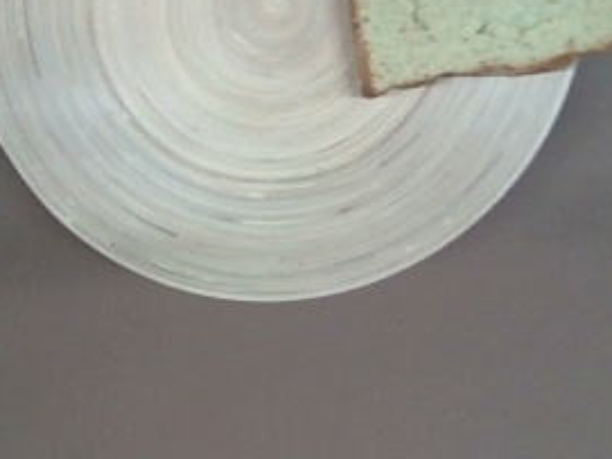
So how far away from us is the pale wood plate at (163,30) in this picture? Looks like 44.6 cm.
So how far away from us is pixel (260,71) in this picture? Looks like 46.0 cm.
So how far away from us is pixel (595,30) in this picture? Looks like 41.6 cm.
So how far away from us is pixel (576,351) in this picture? Looks like 54.1 cm.
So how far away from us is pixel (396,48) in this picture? Looks like 43.8 cm.
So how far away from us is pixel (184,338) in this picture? Looks like 52.1 cm.
